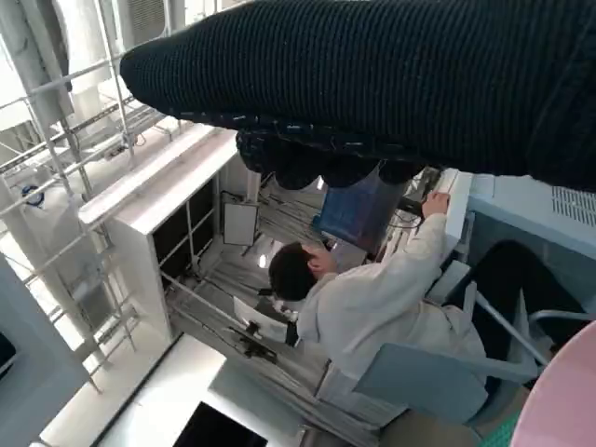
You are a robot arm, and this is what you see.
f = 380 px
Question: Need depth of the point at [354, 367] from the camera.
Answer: About 108.2 centimetres from the camera.

